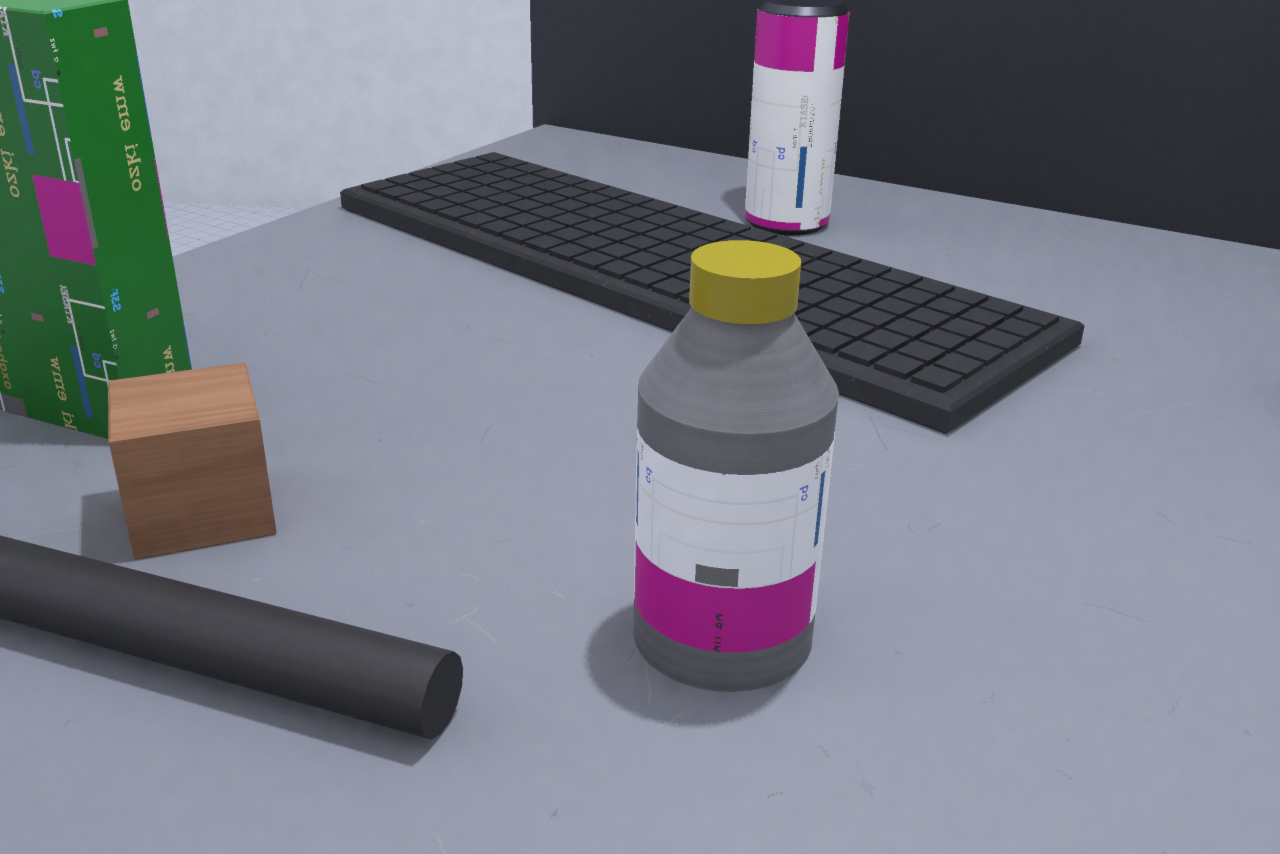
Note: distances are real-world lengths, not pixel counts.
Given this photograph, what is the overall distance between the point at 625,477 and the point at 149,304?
0.203 metres

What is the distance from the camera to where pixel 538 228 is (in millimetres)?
687

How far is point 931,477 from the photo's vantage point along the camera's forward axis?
478mm

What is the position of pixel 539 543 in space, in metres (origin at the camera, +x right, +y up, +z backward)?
(-0.036, -0.042, -0.431)

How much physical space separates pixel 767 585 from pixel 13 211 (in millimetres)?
323

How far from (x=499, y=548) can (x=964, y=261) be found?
15.34 inches

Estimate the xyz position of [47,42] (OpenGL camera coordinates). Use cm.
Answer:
(-20.4, 13.3, -41.4)

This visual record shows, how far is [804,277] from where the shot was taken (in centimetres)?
62.5

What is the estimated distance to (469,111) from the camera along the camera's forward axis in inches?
116.45

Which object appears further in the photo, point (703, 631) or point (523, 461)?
point (523, 461)

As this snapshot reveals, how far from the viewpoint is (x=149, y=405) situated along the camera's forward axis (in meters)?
0.416

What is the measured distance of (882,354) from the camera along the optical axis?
54.2cm

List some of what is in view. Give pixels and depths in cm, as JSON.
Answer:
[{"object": "can", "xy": [795, 114], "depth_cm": 69.8}, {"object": "keyboard", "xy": [645, 270], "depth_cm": 63.0}]

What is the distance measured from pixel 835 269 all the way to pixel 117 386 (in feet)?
1.194

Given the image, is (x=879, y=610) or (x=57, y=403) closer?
(x=879, y=610)

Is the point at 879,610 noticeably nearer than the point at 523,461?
Yes

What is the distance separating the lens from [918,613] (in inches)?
15.67

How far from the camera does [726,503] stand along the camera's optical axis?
33.0cm
